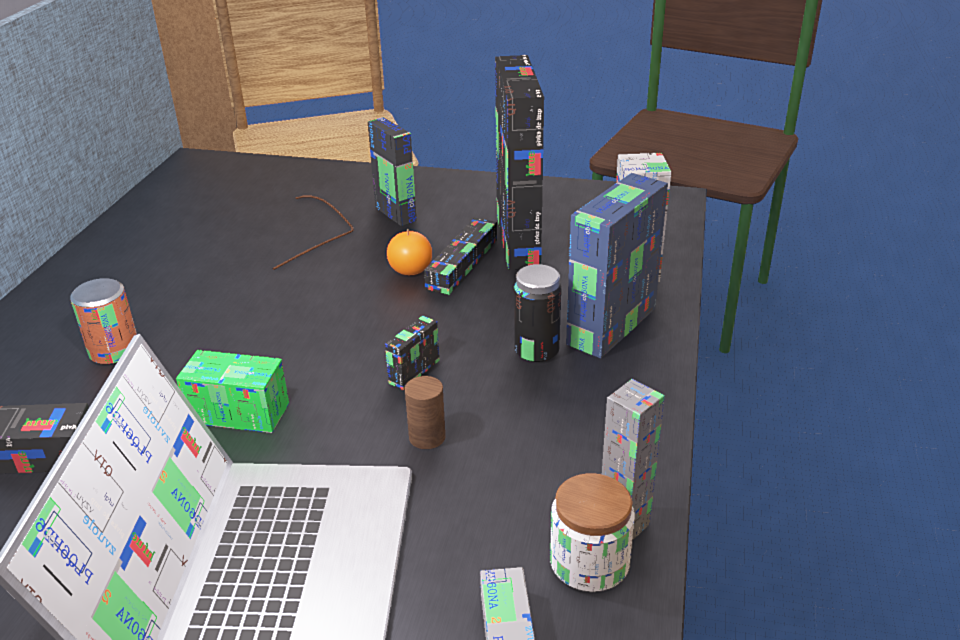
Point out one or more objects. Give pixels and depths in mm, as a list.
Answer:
- can (103, 319): 1338 mm
- cylinder (425, 412): 1181 mm

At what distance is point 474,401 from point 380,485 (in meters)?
0.209

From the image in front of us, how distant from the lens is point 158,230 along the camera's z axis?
172.8 centimetres

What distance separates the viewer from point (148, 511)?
3.289 feet

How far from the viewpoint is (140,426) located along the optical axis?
3.382 feet

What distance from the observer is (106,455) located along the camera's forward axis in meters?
0.965

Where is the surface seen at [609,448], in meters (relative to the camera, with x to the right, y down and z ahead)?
(0.142, 0.141, 1.022)

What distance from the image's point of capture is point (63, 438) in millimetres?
1166

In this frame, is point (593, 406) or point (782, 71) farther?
point (782, 71)

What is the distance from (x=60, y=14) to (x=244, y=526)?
1031 mm

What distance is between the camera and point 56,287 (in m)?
1.569

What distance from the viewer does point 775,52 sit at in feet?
7.742

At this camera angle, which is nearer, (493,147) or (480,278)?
(480,278)

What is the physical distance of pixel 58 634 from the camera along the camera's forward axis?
0.838 metres

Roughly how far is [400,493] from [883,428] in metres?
1.466

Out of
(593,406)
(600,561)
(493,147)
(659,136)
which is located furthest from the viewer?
(493,147)

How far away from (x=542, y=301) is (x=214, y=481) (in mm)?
497

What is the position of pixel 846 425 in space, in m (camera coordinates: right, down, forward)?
(0.859, 0.247, 2.181)
